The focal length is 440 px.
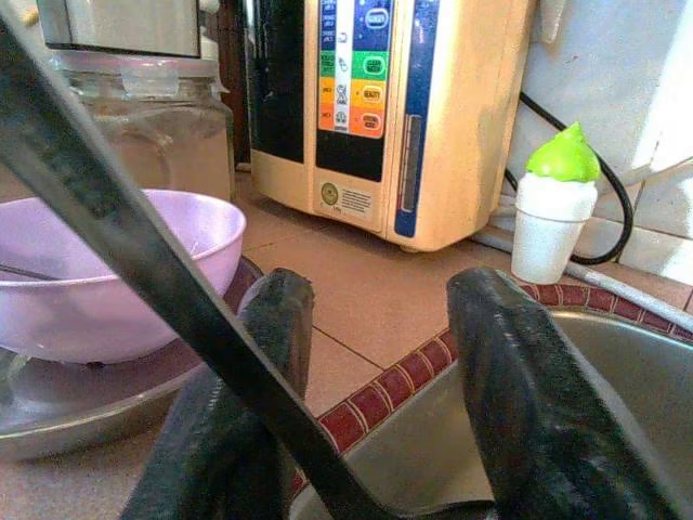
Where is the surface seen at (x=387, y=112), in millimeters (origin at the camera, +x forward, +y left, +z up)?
(306, -30, 102)

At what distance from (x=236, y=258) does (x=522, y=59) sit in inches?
11.22

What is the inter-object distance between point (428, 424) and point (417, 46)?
0.764ft

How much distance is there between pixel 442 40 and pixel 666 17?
187mm

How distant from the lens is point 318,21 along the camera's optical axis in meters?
0.327

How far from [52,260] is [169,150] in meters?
0.125

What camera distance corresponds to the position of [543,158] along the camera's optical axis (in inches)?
11.88

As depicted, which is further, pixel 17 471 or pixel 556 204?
pixel 556 204

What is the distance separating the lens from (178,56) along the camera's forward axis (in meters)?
0.342

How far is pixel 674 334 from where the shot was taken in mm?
283

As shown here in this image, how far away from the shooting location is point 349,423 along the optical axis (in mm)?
199

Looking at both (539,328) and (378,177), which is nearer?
(539,328)

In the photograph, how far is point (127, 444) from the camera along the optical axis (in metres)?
0.178

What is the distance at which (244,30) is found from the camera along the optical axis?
39.1 cm

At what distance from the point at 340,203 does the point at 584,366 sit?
0.303 metres

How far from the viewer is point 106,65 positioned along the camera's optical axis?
309mm

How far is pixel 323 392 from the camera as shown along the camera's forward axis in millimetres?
214

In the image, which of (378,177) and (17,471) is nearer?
(17,471)

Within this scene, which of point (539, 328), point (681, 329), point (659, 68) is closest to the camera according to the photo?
point (539, 328)

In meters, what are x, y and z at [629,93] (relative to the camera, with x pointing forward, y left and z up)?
(0.341, -0.226, 0.129)

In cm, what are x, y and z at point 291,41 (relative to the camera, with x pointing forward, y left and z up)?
(35.1, 4.2, 17.4)

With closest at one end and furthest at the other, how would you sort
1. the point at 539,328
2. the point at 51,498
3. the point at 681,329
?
the point at 539,328
the point at 51,498
the point at 681,329

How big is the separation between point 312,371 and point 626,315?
0.747 ft
